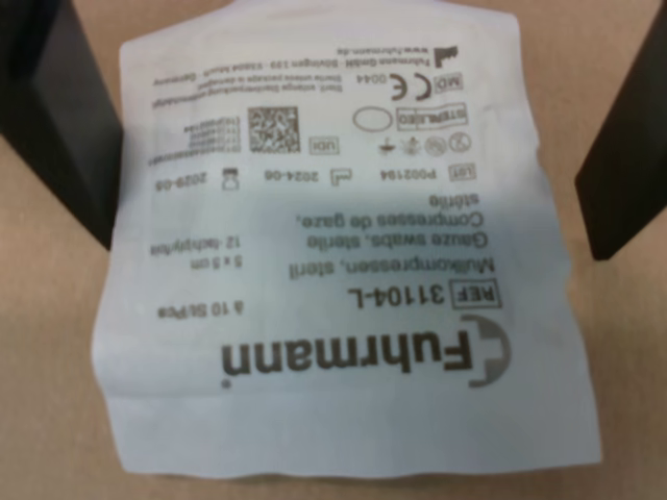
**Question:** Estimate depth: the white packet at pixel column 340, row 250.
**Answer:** 97mm.

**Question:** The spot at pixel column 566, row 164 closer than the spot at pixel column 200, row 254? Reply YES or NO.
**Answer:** NO.

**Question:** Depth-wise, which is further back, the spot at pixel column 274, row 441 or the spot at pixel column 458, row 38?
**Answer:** The spot at pixel column 458, row 38.

